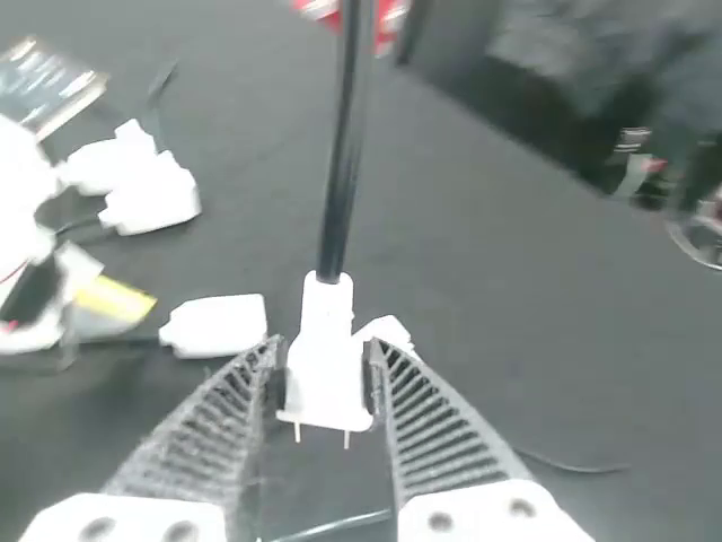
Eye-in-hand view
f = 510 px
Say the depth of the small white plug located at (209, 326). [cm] About 30.6 cm.
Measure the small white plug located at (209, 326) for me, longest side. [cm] It's 6.2 cm long.
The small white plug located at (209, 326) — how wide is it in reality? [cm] It's about 3.6 cm across.
